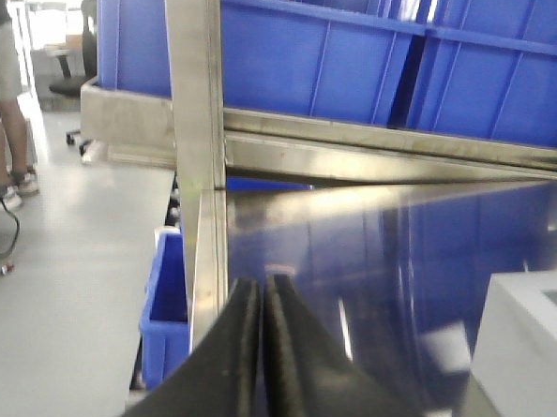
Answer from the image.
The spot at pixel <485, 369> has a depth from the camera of 31cm.
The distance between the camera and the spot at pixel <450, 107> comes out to 73cm.
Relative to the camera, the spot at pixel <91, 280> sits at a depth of 184cm.
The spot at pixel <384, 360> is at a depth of 34cm.
